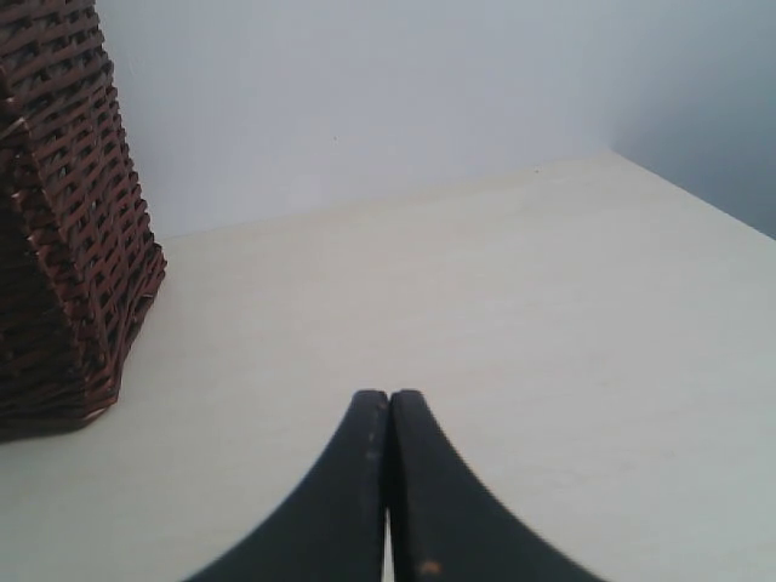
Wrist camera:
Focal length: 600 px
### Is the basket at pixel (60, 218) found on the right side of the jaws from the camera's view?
no

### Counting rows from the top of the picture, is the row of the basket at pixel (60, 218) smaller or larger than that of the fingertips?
Smaller.

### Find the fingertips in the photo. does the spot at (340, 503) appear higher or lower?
Lower.

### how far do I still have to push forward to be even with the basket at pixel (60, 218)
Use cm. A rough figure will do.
25 centimetres.

